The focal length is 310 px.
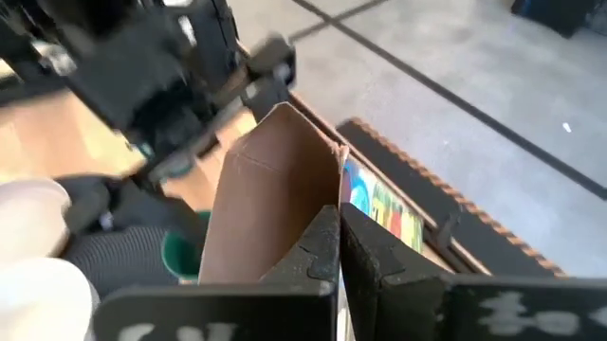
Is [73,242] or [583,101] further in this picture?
[583,101]

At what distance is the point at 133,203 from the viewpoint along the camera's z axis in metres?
0.196

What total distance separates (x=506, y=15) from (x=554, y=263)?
1958 millimetres

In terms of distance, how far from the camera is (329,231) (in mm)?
81

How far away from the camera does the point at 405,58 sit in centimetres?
201.7

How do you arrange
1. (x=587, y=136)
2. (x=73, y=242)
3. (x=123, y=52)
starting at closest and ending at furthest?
(x=123, y=52), (x=73, y=242), (x=587, y=136)

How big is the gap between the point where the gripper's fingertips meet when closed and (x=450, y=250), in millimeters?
365

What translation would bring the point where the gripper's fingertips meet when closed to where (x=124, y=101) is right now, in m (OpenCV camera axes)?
(-0.102, -0.053, 0.050)

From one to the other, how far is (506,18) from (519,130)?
117.6 centimetres

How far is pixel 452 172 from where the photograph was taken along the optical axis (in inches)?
58.49

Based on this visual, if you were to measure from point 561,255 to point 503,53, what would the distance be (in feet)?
4.599

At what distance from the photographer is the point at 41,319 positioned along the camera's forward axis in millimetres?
362

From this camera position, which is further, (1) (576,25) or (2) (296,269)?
(1) (576,25)

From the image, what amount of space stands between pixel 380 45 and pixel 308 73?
579 mm

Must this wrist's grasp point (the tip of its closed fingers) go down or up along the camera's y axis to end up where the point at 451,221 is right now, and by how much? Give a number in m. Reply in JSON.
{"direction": "down", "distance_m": 0.052}

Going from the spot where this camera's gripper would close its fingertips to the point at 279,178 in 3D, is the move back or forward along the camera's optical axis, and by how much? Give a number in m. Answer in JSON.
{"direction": "forward", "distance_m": 0.043}

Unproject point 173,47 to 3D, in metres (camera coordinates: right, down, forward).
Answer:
(-0.067, -0.063, 0.159)

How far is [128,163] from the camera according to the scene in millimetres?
519

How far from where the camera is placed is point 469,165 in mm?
1508

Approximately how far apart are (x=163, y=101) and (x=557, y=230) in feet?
5.404

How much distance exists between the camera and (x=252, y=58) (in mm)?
213

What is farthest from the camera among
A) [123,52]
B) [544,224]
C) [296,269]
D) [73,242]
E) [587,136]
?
[587,136]

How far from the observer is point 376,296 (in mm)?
64

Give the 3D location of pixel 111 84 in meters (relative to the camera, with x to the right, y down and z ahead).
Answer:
(-0.097, -0.043, 0.156)

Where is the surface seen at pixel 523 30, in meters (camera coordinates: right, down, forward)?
(1.582, -0.987, 2.192)

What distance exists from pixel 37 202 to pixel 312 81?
5.244ft

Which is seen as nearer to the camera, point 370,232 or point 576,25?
point 370,232
